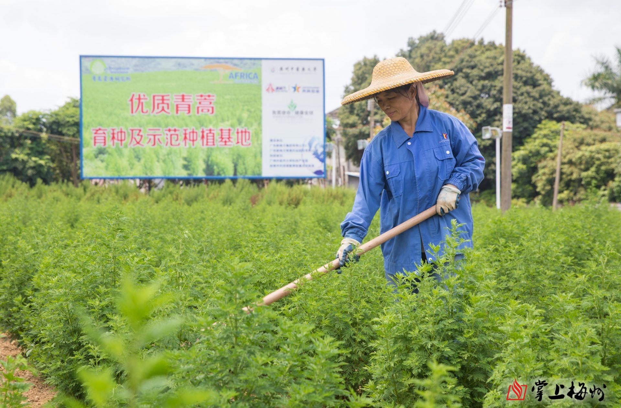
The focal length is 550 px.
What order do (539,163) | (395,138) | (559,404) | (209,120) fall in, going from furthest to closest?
(539,163)
(209,120)
(395,138)
(559,404)

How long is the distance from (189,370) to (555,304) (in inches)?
78.3

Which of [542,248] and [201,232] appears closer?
[542,248]

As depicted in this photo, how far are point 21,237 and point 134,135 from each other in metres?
11.6

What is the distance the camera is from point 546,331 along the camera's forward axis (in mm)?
2836

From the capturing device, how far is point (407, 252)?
373cm

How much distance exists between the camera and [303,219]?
8.69 metres

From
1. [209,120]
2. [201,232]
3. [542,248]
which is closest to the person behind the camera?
[542,248]

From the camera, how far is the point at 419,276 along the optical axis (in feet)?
10.2

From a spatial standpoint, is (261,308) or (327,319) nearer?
(261,308)

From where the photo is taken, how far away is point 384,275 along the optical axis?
5.16 metres

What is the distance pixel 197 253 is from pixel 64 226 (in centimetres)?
397

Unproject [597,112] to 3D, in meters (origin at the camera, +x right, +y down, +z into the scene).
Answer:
(19.25, -6.18, 36.91)

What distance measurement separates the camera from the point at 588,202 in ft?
30.1

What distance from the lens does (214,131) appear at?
17703mm

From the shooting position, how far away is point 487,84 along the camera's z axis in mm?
30781

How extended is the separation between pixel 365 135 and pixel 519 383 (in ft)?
119

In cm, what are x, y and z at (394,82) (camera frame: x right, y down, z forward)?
(56, -81, 366)

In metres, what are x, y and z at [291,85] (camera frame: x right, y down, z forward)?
(-0.62, -3.81, 17.62)

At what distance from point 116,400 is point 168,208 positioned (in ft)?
26.3

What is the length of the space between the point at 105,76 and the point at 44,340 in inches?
592

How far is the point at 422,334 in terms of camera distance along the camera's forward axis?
287 cm
